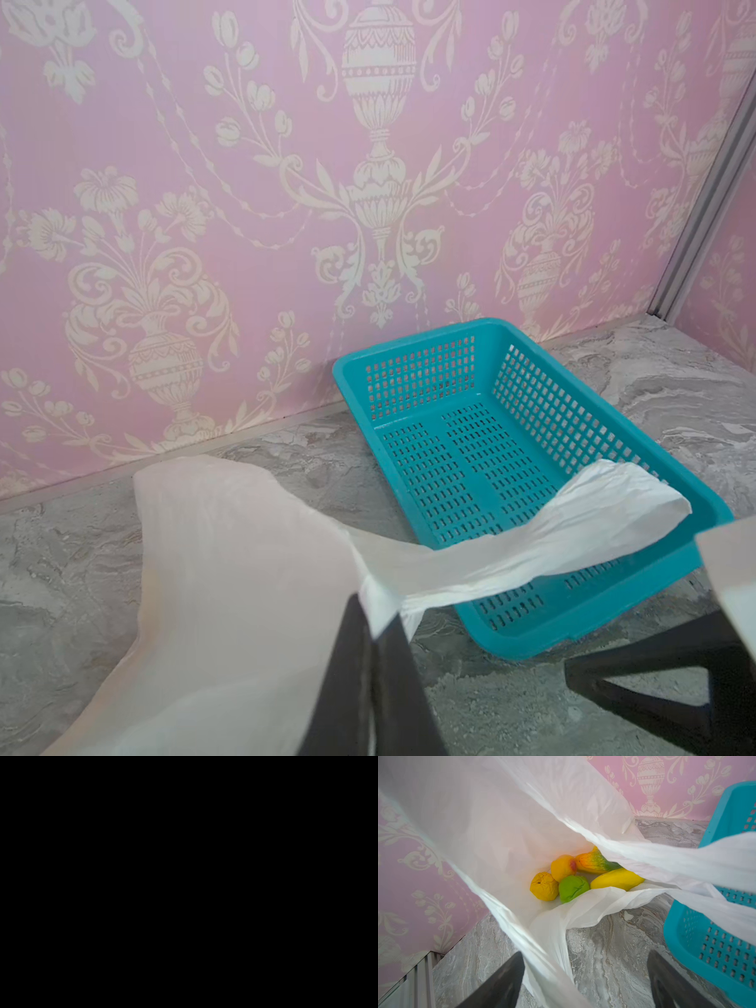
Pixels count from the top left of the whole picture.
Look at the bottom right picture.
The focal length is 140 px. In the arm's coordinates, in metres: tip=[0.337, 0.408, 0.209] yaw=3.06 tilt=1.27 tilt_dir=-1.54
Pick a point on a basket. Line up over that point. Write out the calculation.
Basket: at (733, 962)
Where the gripper would land: (624, 998)
Error right in the picture: about 0.163 m
Error up in the picture: about 0.030 m
Picture right, in the arm's axes = (cos(yaw), sin(yaw)) = (cos(3.06), sin(3.06)) = (-0.997, 0.082)
Picture up, in the arm's axes = (-sin(yaw), cos(yaw)) = (-0.082, -0.997)
Move = error right * picture right + error up * picture up = 0.163 * (-0.997, 0.082) + 0.030 * (-0.082, -0.997) = (-0.165, -0.017) m
Target = tip + move = (0.337, 0.408) + (-0.165, -0.017) = (0.172, 0.391) m
Distance to move = sqrt((-0.165)^2 + (-0.017)^2) = 0.166 m
Already lined up (within 0.02 m)? 0.166 >= 0.02, so no
